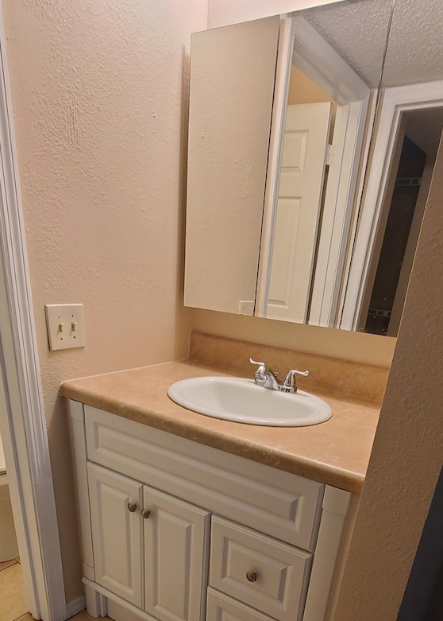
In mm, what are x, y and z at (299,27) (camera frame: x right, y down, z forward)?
(238, -856, 1071)

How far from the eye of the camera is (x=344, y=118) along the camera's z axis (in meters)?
1.02

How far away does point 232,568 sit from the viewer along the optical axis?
2.84 feet

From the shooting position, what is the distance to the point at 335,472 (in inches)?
26.4

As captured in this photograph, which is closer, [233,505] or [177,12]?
[233,505]

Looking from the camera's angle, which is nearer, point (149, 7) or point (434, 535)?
point (434, 535)

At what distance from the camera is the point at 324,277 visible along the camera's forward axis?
112cm

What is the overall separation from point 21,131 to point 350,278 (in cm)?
96

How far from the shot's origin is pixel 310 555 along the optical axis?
2.43 ft

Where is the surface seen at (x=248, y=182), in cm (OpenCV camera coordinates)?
(9, -44, 121)

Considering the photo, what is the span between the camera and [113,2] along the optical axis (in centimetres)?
99

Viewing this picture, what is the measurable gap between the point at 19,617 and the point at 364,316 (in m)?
1.51

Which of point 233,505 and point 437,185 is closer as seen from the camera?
point 437,185

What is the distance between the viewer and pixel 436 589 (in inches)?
41.2

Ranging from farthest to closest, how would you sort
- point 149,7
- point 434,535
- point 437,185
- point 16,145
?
point 149,7 > point 16,145 > point 434,535 > point 437,185

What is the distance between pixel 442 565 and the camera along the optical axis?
1.02 metres

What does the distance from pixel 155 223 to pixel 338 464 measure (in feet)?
3.06

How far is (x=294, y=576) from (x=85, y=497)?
683 mm

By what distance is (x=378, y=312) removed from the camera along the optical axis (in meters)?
1.04

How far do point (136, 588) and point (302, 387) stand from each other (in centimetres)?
80

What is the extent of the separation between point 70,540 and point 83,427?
0.43 meters

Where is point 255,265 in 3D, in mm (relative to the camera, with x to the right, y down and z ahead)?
(122, -158, 1250)

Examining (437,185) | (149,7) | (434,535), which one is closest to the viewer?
(437,185)
